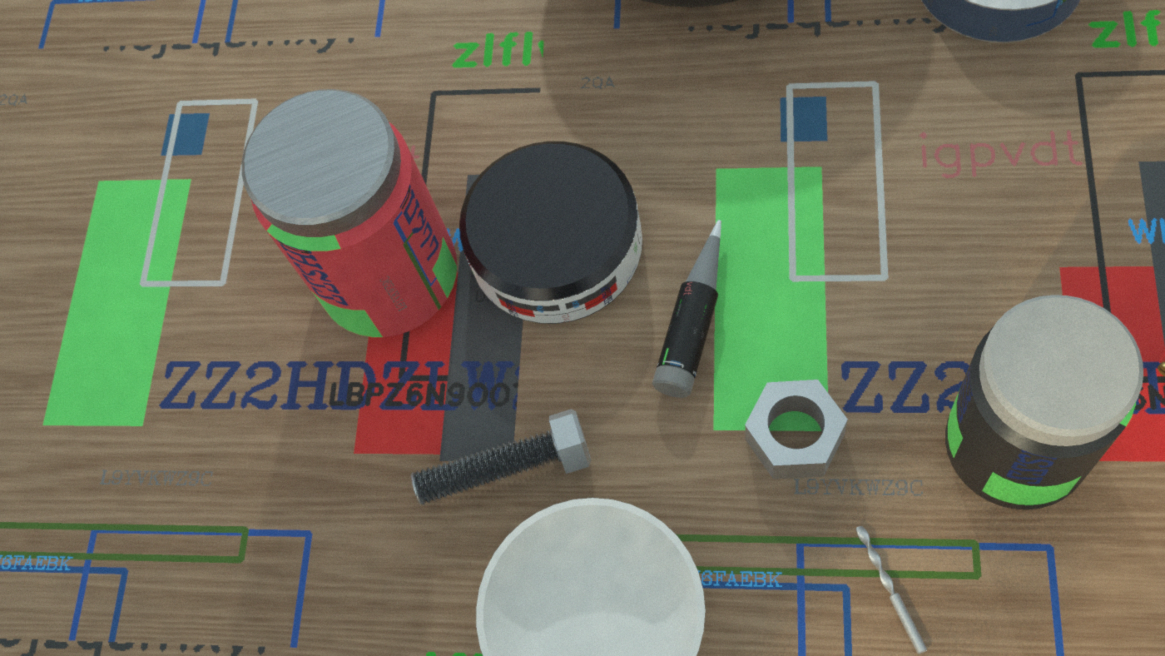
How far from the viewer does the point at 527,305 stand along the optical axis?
1.945ft

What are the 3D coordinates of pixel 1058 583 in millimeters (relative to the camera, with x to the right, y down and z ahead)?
(200, 107, 537)

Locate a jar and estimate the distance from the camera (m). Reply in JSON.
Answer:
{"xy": [350, 211], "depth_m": 0.517}

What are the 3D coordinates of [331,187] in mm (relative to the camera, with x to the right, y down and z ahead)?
(-102, -57, 521)

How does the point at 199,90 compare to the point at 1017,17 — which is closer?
the point at 1017,17

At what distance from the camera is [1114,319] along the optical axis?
478mm

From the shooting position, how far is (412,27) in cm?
69.6

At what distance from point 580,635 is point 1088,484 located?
0.751 ft

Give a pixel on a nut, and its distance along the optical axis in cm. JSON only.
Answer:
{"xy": [805, 403], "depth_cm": 56.8}

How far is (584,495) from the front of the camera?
57.8 centimetres

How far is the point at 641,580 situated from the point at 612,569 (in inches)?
0.53

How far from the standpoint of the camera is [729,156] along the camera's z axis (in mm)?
639

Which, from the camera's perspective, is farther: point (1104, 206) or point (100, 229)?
point (100, 229)

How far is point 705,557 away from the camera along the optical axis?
0.560 metres

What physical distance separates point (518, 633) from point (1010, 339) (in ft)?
0.777

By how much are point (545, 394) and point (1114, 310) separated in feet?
0.864

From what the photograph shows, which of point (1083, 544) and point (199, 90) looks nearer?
point (1083, 544)

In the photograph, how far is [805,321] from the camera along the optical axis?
1.963ft

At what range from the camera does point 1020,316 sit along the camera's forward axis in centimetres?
48.3
